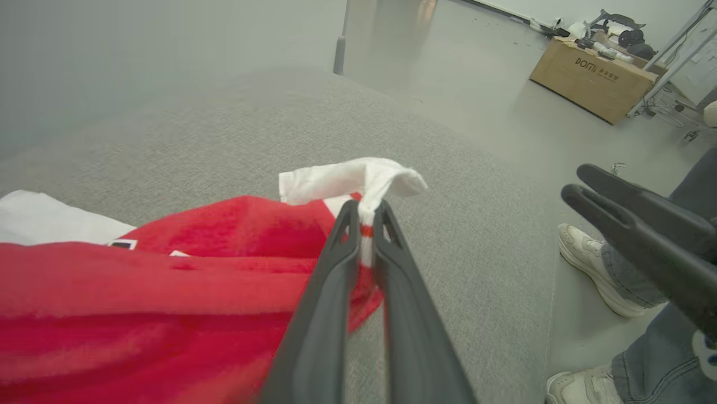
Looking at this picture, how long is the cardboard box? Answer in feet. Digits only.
1.9
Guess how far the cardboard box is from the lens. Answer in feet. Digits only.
4.9
